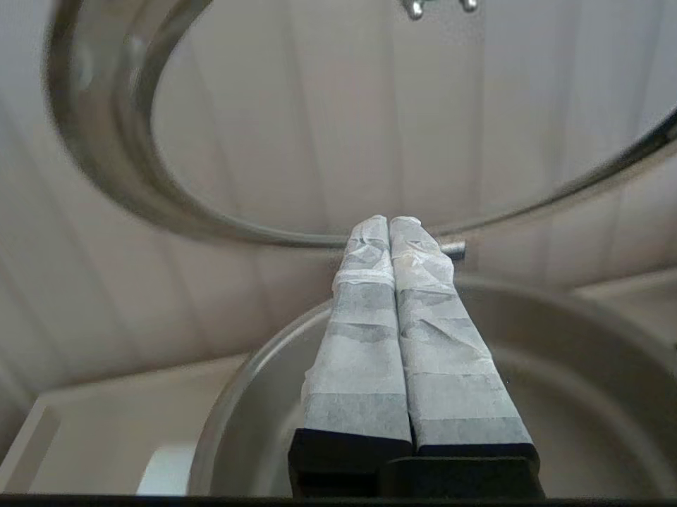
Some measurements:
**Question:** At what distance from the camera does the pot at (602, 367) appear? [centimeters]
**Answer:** The pot at (602, 367) sits about 34.2 centimeters away.

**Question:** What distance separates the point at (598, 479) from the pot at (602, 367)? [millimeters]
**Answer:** Estimated: 82 millimeters.

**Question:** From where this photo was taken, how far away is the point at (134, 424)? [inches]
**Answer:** Roughly 18.0 inches from the viewpoint.

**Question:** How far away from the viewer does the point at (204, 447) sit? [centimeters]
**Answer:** That's 30.0 centimeters.

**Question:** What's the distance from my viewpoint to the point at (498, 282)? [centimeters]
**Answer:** About 40.3 centimeters.

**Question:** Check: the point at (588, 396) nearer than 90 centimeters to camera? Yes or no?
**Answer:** Yes

